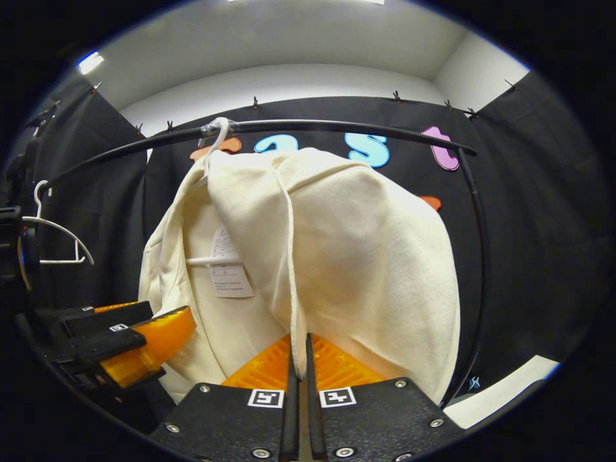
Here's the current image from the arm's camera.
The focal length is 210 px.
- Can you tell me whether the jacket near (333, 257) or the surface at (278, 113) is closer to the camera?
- The jacket near (333, 257)
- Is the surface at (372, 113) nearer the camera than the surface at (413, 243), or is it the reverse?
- The surface at (413, 243)
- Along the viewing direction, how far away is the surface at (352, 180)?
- 11.3 centimetres
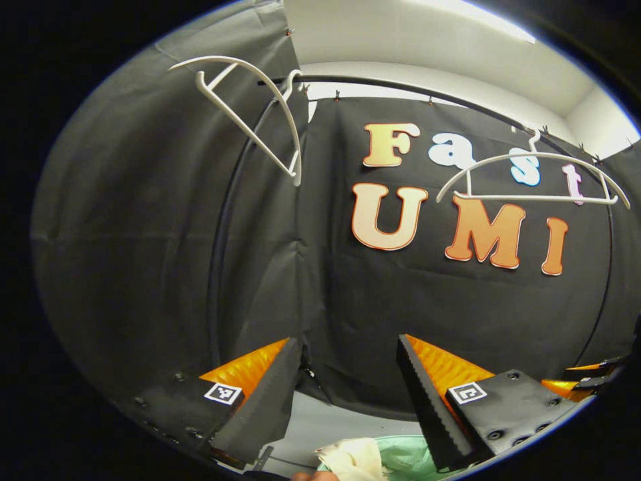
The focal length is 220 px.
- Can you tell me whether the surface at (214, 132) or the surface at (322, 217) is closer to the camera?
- The surface at (214, 132)
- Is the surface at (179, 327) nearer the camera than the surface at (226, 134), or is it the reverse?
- The surface at (179, 327)
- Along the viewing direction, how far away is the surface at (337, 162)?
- 96.7 centimetres
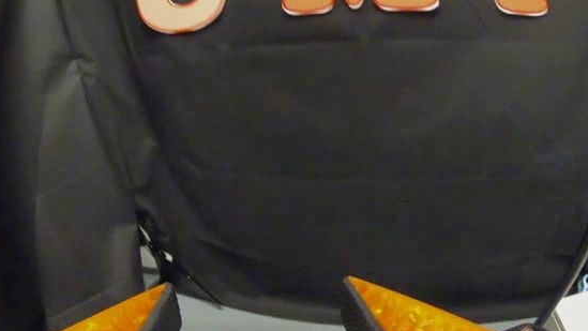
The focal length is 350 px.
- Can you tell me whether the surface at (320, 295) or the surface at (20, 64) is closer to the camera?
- The surface at (20, 64)
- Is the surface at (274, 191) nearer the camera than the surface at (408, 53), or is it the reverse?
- The surface at (408, 53)
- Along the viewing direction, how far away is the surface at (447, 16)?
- 70.8 centimetres
